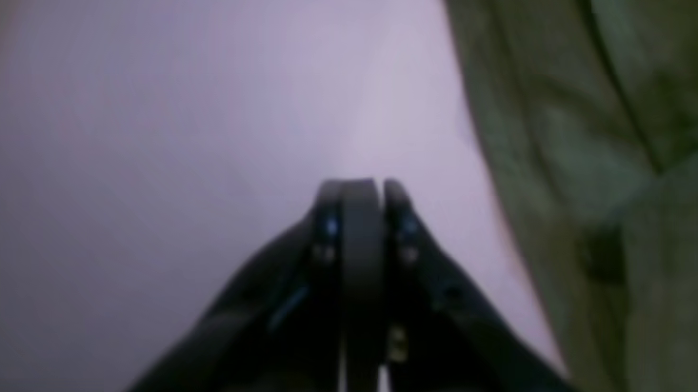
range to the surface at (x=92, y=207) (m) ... 0.17
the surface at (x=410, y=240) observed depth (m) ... 0.10
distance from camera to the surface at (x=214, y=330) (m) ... 0.07
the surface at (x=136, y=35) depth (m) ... 0.18
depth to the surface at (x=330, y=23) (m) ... 0.16
